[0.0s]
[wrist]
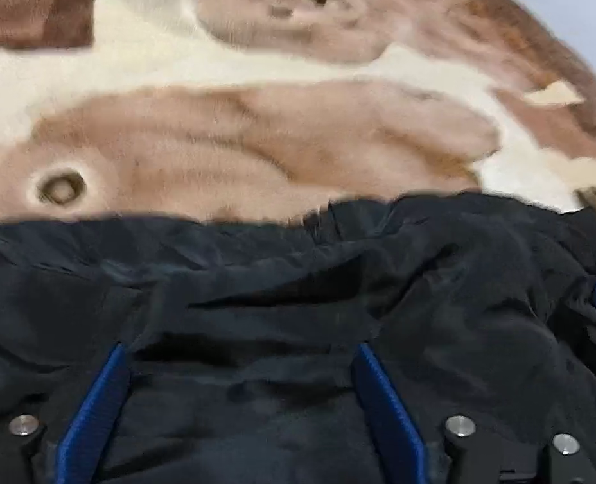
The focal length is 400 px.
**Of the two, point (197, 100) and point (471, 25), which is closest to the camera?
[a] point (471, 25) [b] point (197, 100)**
b

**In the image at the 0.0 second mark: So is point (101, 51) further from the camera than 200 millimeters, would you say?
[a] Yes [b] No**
a

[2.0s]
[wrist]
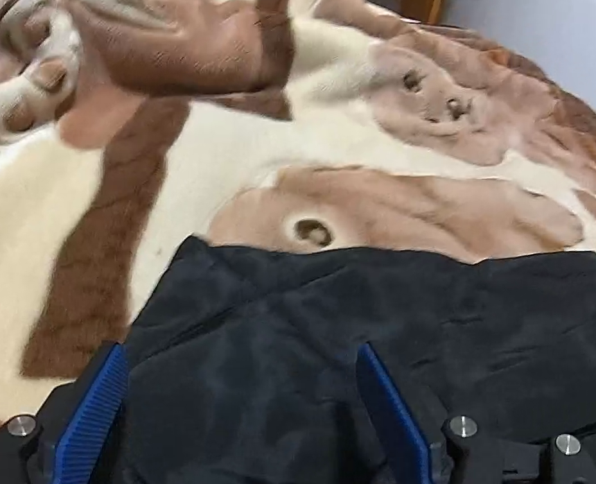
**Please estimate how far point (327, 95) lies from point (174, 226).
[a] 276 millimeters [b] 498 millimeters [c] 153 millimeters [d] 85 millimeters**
a

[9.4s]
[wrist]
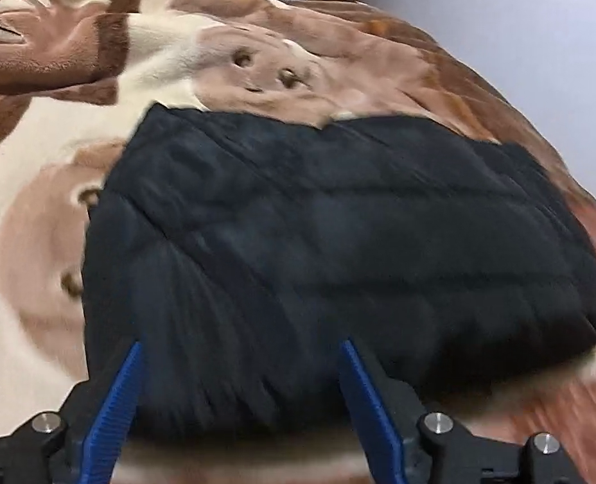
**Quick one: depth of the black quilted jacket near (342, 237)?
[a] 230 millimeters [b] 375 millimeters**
a

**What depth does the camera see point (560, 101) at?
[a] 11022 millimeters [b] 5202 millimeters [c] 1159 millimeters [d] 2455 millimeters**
c

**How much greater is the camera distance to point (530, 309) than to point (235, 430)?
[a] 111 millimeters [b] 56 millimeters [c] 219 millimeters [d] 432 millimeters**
b

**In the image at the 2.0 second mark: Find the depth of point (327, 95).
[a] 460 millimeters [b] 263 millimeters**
a

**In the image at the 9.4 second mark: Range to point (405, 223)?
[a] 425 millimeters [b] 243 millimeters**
b

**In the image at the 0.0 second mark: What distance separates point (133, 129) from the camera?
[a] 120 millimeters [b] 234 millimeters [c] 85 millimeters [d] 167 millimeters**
b

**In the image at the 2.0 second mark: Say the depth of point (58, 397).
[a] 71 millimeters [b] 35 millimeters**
a

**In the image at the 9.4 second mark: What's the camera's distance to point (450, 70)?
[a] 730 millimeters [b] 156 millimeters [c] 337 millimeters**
a

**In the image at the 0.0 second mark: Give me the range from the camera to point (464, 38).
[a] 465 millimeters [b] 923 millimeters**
a

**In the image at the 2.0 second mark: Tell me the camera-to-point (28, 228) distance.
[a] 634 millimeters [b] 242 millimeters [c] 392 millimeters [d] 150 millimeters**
b

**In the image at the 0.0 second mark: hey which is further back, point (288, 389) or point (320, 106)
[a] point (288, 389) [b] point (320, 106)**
b

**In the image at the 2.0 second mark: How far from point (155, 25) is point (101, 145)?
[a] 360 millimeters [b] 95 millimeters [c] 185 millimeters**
c

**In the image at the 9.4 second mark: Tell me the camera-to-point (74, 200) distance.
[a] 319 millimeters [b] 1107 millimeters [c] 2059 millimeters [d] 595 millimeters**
a

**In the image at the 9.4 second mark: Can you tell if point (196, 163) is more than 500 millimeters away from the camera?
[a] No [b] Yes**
a

